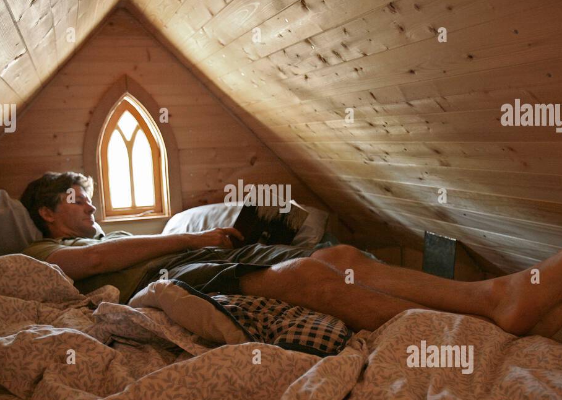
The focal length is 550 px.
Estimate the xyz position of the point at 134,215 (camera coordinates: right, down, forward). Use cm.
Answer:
(-91, 10, 341)

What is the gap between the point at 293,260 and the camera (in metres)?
1.83

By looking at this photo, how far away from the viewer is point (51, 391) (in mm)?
1126

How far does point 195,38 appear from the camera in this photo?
2.72 metres

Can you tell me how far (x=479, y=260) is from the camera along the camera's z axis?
119 inches

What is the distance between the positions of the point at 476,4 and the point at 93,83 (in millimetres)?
2482

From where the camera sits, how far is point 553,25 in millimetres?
1151

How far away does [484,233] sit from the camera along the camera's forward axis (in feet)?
8.38

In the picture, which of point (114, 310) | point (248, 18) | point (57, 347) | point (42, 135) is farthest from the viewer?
point (42, 135)

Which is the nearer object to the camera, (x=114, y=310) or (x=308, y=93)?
(x=114, y=310)

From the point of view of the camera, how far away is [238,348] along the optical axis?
123cm

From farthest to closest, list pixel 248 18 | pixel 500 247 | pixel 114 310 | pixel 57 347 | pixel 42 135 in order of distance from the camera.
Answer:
1. pixel 42 135
2. pixel 500 247
3. pixel 248 18
4. pixel 114 310
5. pixel 57 347

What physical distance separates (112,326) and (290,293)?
0.56 metres

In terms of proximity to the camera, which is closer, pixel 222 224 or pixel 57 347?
pixel 57 347

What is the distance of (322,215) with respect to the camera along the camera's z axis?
10.1 feet

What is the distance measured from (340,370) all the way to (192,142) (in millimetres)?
2432

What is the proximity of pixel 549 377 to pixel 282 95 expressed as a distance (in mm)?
1692

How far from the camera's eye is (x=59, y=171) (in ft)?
10.4

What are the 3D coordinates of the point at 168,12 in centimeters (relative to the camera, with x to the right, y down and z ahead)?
(-55, -90, 268)

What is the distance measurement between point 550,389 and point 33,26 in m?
1.61

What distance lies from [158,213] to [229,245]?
1.16m

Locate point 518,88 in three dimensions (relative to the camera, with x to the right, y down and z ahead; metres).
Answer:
(0.59, -0.27, 1.41)

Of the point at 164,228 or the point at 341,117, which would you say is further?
the point at 164,228
